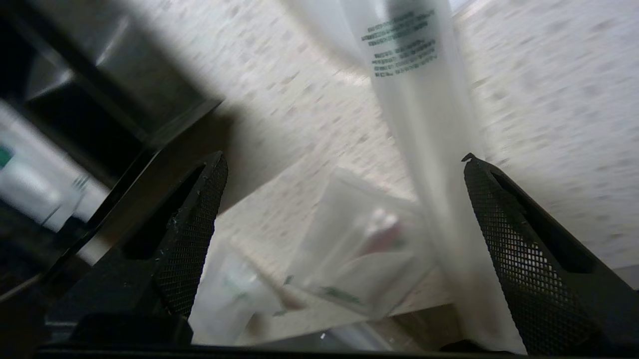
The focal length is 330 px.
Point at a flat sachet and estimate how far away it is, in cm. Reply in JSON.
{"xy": [364, 259], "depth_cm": 18.2}
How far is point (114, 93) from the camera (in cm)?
17.8
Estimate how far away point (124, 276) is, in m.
0.074
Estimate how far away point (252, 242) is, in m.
0.217
